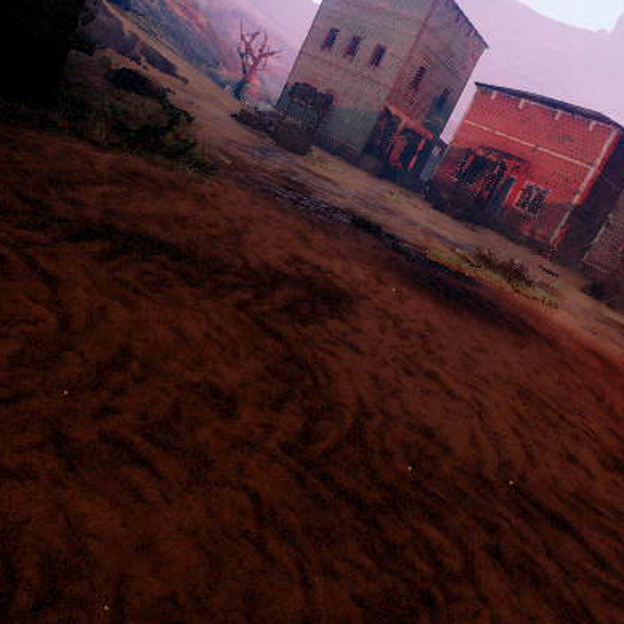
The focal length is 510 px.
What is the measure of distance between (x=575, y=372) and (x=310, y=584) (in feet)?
18.6

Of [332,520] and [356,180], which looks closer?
[332,520]

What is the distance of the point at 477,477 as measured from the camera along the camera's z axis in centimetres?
303

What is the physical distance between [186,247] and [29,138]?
7.25ft

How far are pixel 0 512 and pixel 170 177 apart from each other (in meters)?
5.06

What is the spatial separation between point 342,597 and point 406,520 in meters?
0.60

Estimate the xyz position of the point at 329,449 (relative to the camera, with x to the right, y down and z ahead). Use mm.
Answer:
(93, 651, 2630)

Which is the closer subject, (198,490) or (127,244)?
(198,490)

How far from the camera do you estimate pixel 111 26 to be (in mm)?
20835

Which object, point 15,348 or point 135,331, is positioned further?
point 135,331

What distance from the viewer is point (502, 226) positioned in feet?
83.9

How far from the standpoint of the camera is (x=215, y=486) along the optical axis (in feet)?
6.77

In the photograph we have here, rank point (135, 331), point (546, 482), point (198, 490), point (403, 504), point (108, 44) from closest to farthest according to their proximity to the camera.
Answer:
point (198, 490), point (403, 504), point (135, 331), point (546, 482), point (108, 44)

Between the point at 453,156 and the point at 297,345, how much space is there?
88.8 ft

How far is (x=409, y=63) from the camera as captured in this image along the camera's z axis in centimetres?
2808

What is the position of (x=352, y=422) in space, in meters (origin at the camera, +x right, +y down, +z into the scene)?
(0.23, 0.58, 2.91)

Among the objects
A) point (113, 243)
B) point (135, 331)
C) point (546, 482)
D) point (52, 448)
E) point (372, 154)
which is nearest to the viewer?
point (52, 448)

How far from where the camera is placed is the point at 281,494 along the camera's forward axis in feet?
7.21

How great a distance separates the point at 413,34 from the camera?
27.4 metres

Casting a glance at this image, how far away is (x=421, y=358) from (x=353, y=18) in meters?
31.6

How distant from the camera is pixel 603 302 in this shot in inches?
683

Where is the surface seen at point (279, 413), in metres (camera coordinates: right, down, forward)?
(-0.15, 0.49, 2.70)

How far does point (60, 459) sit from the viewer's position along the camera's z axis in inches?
73.7
